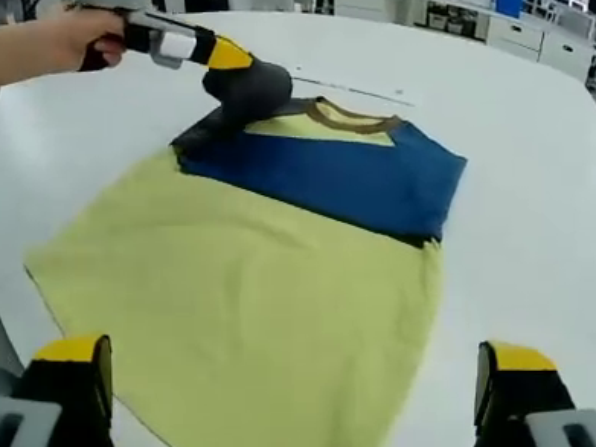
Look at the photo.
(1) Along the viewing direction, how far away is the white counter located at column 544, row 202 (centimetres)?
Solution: 29.7
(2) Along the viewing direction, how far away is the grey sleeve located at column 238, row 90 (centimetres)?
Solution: 29.5
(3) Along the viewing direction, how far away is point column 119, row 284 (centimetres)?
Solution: 24.5
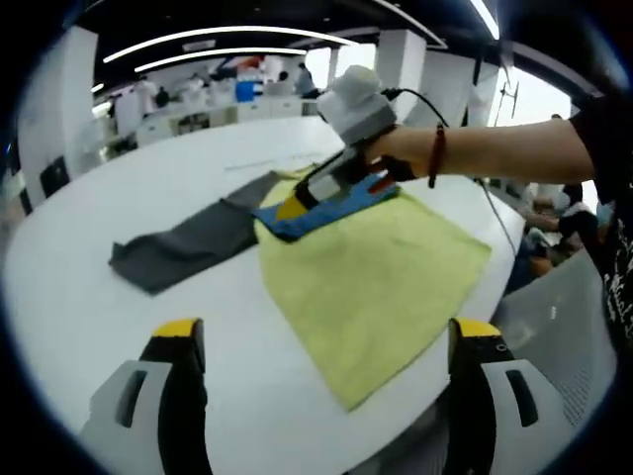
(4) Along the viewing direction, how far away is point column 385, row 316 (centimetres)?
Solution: 21.2
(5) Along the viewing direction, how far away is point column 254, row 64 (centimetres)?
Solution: 419.1
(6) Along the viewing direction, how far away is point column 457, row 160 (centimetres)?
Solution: 16.8
